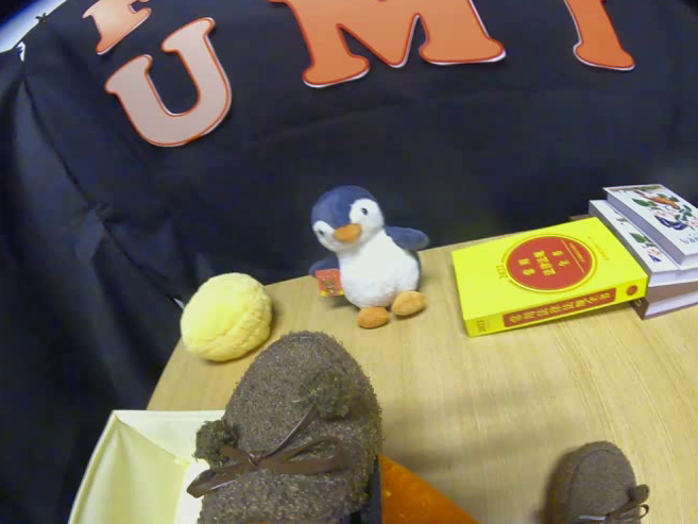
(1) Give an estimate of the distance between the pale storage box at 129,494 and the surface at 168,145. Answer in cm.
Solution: Straight line: 76.9 cm.
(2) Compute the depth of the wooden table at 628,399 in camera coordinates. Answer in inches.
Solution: 10.8 in or so.
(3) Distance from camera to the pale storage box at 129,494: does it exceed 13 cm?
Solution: yep
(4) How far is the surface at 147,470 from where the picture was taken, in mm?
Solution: Approximately 282 mm.
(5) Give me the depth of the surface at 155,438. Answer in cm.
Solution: Maybe 29.7 cm.
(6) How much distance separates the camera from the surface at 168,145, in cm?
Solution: About 69.1 cm from the camera.
